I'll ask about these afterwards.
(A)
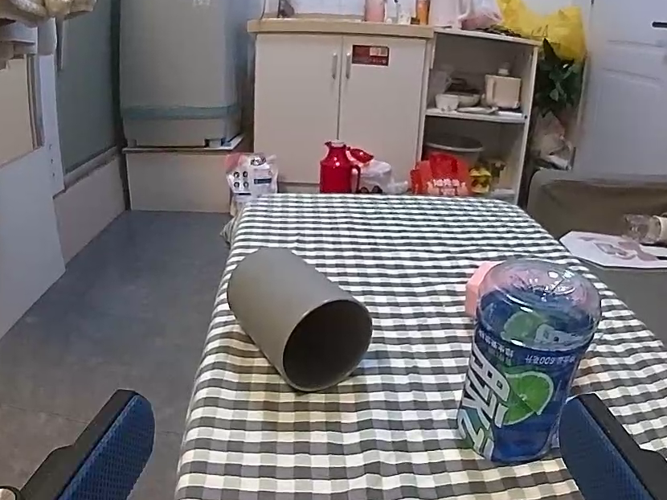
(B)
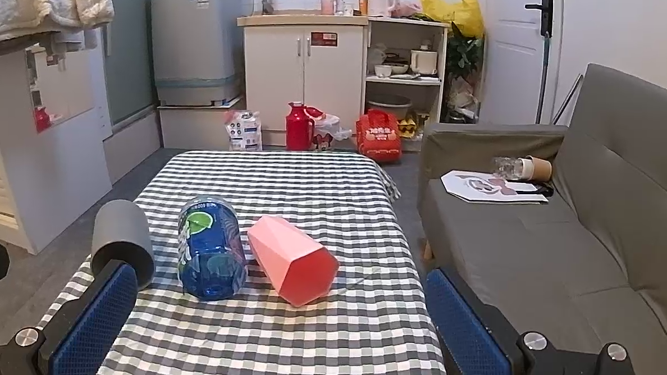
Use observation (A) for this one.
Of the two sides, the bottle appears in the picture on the right.
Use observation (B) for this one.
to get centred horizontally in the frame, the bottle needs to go right.
